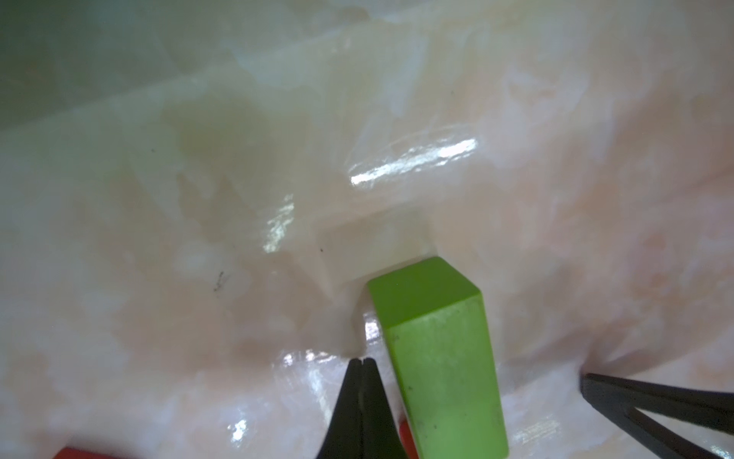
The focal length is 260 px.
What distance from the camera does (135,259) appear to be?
84 millimetres

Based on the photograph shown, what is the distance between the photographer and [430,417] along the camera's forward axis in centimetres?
7.8

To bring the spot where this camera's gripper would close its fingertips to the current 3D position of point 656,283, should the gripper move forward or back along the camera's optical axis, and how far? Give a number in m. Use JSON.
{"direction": "forward", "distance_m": 0.023}

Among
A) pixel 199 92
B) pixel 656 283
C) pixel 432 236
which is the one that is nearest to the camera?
pixel 199 92

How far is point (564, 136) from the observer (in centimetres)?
9.7

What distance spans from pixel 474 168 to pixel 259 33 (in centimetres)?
8.2

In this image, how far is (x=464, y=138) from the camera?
92mm

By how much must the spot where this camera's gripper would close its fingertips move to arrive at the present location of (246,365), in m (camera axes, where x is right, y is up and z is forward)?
(-0.044, 0.001, 0.002)

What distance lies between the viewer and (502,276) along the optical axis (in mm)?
105

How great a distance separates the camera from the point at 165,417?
9.7 centimetres

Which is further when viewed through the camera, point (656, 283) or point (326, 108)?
point (656, 283)

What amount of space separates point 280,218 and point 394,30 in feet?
0.22

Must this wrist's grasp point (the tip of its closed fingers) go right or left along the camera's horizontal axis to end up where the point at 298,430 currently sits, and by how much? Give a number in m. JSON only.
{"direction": "left", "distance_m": 0.027}

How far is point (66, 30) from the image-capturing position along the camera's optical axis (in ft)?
0.23

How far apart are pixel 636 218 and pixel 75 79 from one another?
0.21m

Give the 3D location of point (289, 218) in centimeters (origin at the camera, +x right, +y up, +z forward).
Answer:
(-2.5, 0.2, 8.9)

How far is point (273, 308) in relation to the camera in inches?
3.71

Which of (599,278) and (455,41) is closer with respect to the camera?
(455,41)

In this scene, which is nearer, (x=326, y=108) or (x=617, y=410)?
(x=326, y=108)

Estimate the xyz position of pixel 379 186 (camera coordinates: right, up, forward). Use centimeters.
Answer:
(0.6, 1.3, 9.1)

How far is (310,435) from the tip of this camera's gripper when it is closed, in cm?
4.1

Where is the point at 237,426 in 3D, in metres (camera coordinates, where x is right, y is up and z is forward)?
(-0.050, -0.075, 0.102)

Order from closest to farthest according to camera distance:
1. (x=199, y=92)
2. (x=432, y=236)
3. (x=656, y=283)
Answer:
(x=199, y=92) < (x=432, y=236) < (x=656, y=283)

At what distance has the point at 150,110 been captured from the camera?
76mm

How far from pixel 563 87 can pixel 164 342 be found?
0.17 metres

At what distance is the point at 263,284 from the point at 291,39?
0.07 m

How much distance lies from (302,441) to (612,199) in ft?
0.53
